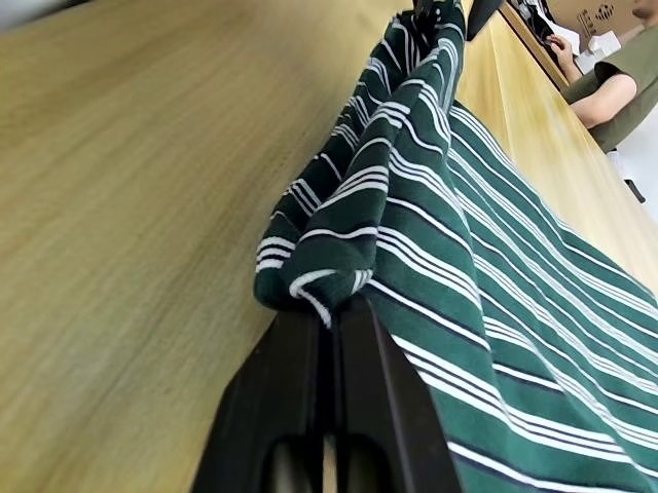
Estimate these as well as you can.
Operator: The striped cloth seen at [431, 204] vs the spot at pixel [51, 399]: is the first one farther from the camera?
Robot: Yep
